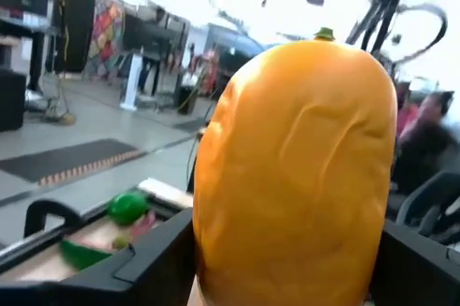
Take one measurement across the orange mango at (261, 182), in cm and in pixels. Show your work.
Actual span ≈ 5.4 cm
Opposite edges: (194, 176), (387, 195)
Span in the image = √((387 − 194)² + (195 − 176)²) = 194 px
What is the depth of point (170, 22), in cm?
522.5
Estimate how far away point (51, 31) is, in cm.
373.6
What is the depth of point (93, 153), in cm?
308.9
